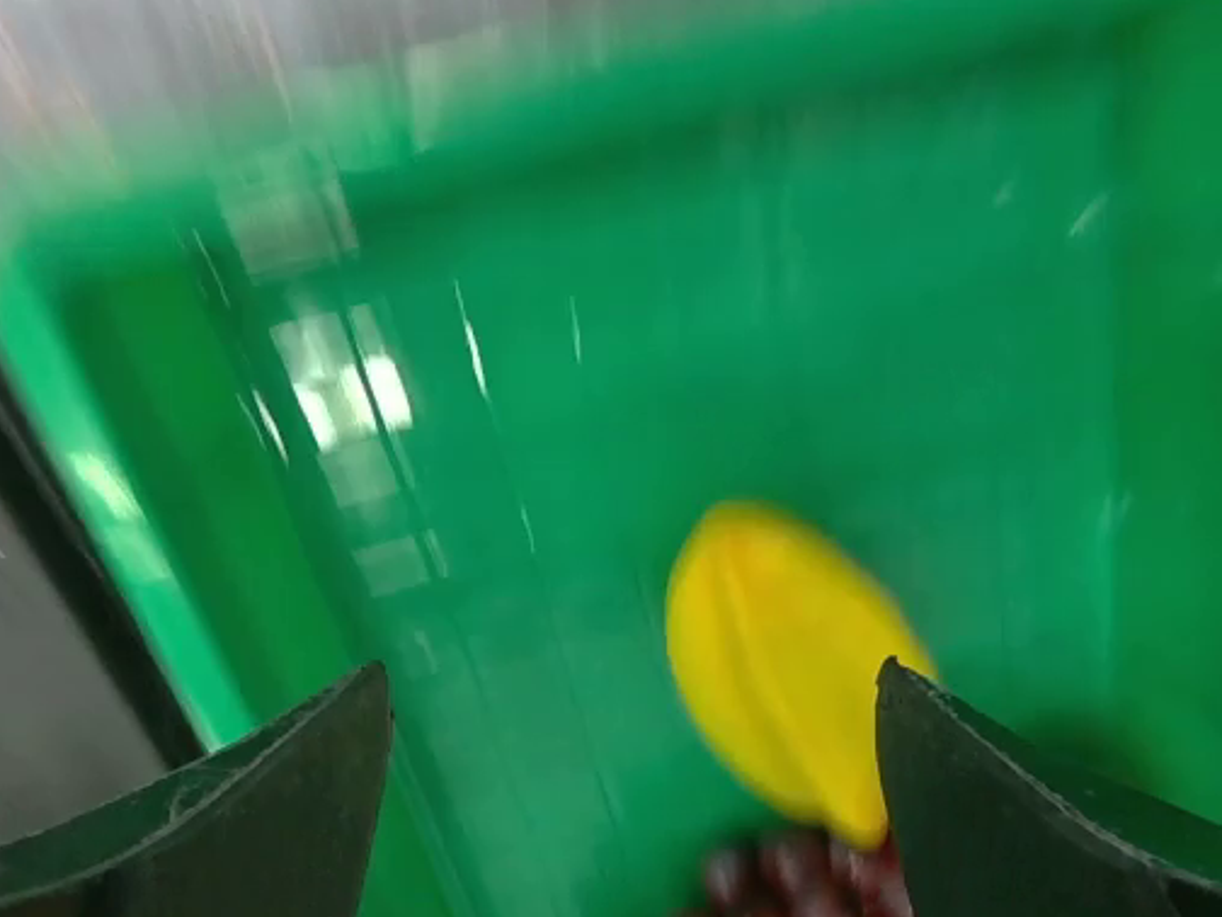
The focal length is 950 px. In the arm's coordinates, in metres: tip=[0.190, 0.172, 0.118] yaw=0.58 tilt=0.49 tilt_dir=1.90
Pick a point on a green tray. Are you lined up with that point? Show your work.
Green tray: pixel (600, 340)
Where the gripper would land: (580, 486)
Error right in the image: about 0.005 m
Error up in the image: about 0.037 m
Image right, in the arm's axes = (cos(yaw), sin(yaw)) = (cos(0.58), sin(0.58)) = (0.836, 0.548)
Image up, in the arm's axes = (-sin(yaw), cos(yaw)) = (-0.548, 0.836)
Move = error right * image right + error up * image up = 0.005 * (0.836, 0.548) + 0.037 * (-0.548, 0.836) = (-0.016, 0.034) m
Goal = tip + move = (0.190, 0.172) + (-0.016, 0.034) = (0.174, 0.206) m
Distance to move = sqrt((-0.016)^2 + 0.034^2) = 0.038 m
Lined up (within 0.02 m)? 0.038 >= 0.02, so no
